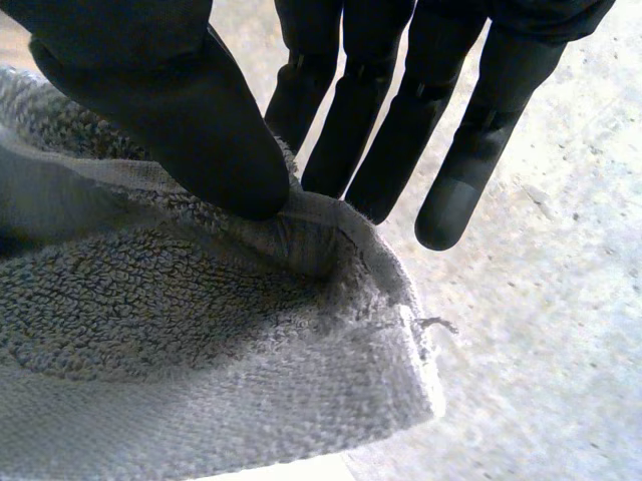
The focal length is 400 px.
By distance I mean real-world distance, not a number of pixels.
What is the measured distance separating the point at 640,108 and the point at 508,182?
22.4 centimetres

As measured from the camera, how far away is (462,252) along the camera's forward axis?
0.695 metres

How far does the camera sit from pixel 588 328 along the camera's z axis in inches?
25.34

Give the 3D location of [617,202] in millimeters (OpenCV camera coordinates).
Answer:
(486, -56, 634)

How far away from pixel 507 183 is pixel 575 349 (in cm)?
29.7

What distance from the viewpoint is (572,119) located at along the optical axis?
651 millimetres

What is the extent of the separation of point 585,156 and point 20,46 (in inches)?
33.72

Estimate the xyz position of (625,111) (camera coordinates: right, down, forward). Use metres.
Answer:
(0.496, -0.203, 0.631)

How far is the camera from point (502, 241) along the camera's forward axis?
2.227 ft

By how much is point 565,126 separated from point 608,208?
152mm

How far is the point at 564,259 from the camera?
654 mm

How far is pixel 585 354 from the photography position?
2.115 ft

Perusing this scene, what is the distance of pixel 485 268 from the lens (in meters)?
0.686

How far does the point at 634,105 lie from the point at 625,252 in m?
0.235

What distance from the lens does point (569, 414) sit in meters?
0.650

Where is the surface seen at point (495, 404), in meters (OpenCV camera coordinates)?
(0.308, 0.290, 0.680)

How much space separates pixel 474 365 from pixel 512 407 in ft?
0.299

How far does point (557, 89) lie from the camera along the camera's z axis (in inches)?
25.86
